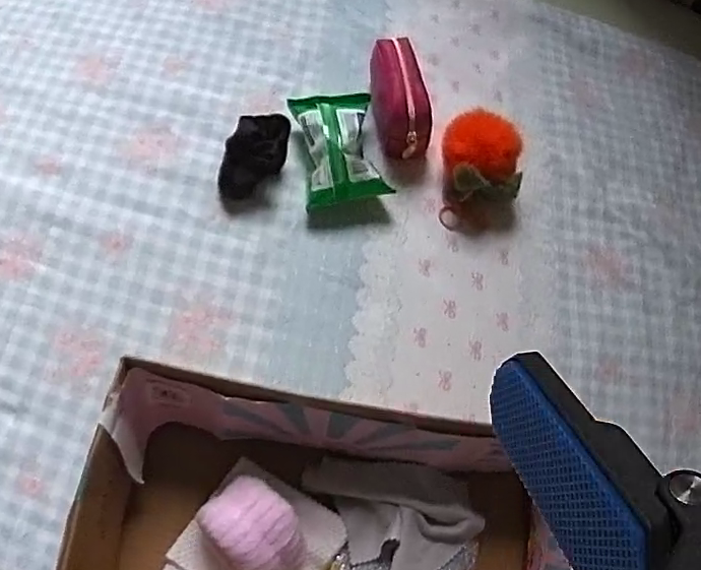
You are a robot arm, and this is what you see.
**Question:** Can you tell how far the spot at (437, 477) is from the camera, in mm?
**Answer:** 431mm

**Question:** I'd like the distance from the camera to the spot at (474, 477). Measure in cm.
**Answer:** 46.1cm

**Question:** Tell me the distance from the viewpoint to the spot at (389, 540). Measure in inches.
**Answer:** 15.8in

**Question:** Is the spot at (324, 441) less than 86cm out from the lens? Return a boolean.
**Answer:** true

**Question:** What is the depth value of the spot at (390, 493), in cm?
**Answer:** 42.0cm

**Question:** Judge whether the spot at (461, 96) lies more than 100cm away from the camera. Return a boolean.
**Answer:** false

